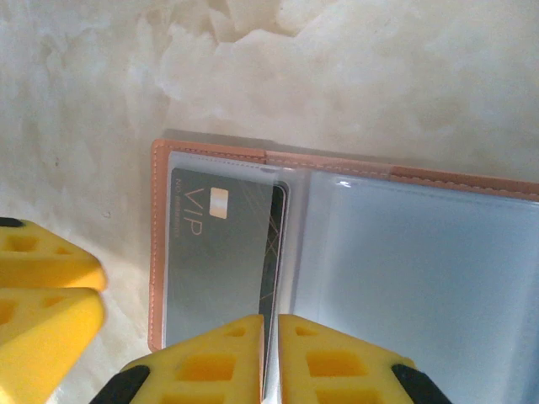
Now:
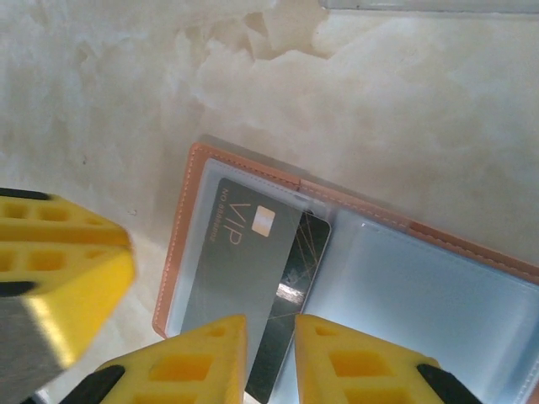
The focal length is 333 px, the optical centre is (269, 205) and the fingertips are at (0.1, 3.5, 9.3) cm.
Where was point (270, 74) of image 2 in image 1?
[235, 58]
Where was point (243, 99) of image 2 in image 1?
[208, 87]
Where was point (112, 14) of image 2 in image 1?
[73, 3]
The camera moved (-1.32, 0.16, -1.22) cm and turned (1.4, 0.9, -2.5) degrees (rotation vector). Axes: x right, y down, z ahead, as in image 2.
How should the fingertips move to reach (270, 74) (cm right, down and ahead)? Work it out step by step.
Same point in image 1: (235, 58)
Lens distortion: small
Without the rotation = (235, 58) rotated by (-1.4, -0.9, 2.5) degrees = (236, 66)
Parallax in x = 236 - 270 = -34 px
Pixels from centre = 236 - 269 = -33 px
Depth = (focal length × move right - pixels from centre × move ahead) / parallax = (333 × (-1.32) - (-33) × (-1.22)) / (-34) = (-439.56 - 40.26) / (-34) = -479.82 / (-34) = 14.1 cm
Right of the camera = (x - centre x) × depth / focal length = (270 - 269) × 14.1 / 333 = 0.0 cm
Down from the camera = (y - centre y) × depth / focal length = (74 - 205) × 14.1 / 333 = -5.5 cm
From the fingertips = (right, down, depth) - fingertips = (0.0, -5.5, 14.1) - (0.1, 3.5, 9.3) = (-0.1, -9.0, 4.8) cm
Is that point where the fingertips would close? no
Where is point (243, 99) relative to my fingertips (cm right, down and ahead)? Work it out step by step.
Same point in image 1: (208, 87)
Lens distortion: small
Without the rotation = (208, 87) rotated by (-1.4, -0.9, 2.5) degrees = (208, 93)
Parallax in x = 208 - 243 = -35 px
Pixels from centre = 208 - 269 = -61 px
Depth = (focal length × move right - pixels from centre × move ahead) / parallax = (333 × (-1.32) - (-61) × (-1.22)) / (-35) = (-439.56 - 74.42) / (-35) = -513.98 / (-35) = 14.7 cm
Right of the camera = (x - centre x) × depth / focal length = (243 - 269) × 14.7 / 333 = -1.1 cm
Down from the camera = (y - centre y) × depth / focal length = (99 - 205) × 14.7 / 333 = -4.7 cm
From the fingertips = (right, down, depth) - fingertips = (-1.1, -4.7, 14.7) - (0.1, 3.5, 9.3) = (-1.2, -8.2, 5.4) cm
Is that point where the fingertips would close? no
